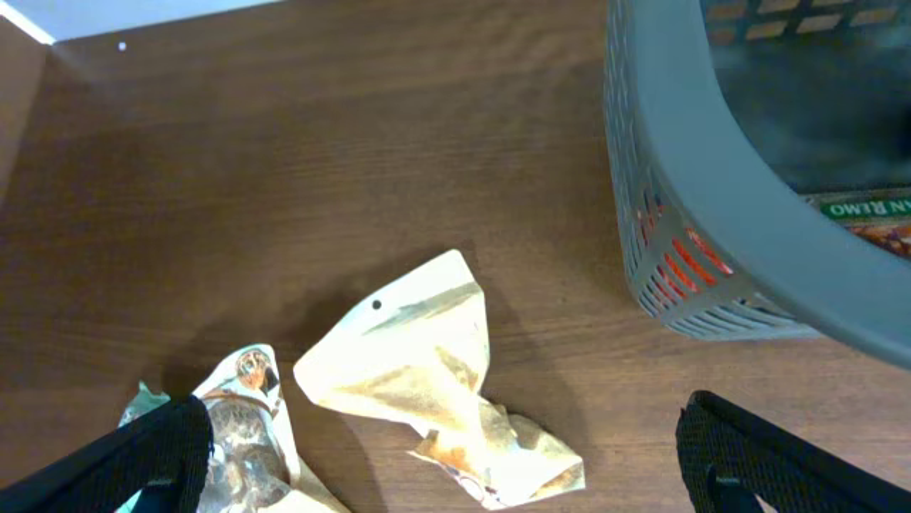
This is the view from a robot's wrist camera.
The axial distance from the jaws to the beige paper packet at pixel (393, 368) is 197 mm.
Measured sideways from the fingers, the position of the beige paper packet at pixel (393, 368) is 47 mm left.
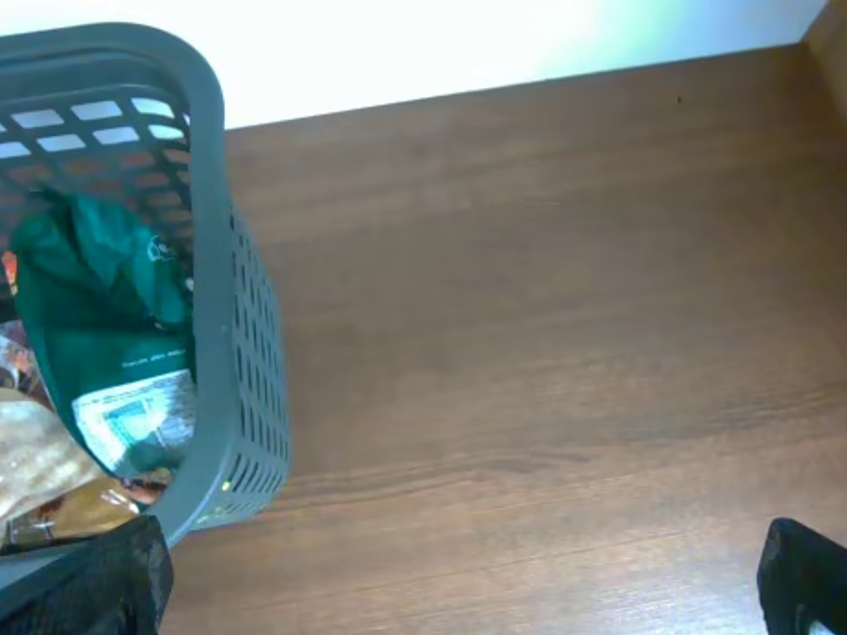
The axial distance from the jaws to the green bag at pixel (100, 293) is 238 mm.
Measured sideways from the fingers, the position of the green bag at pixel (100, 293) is 207 mm left.
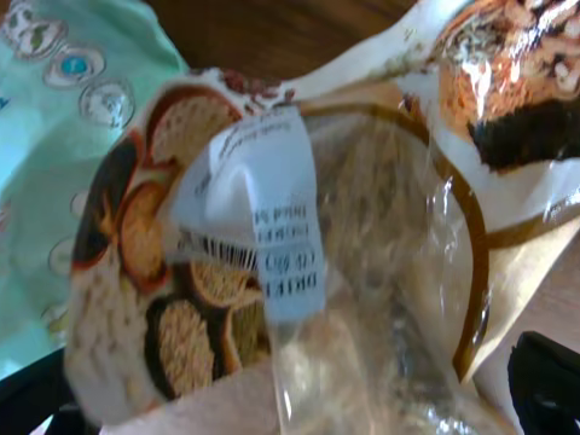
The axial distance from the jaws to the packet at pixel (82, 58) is 29 mm.
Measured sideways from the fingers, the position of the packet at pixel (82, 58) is 56 mm left.
